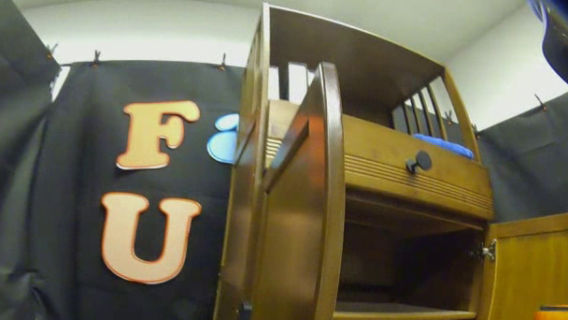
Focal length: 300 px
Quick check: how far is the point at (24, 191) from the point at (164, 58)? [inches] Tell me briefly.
About 36 inches, straight-line.
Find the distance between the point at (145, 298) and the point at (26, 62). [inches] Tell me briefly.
Roughly 43 inches.
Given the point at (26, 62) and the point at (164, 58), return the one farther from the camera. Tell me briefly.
The point at (164, 58).
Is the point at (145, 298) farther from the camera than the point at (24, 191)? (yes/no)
Yes.
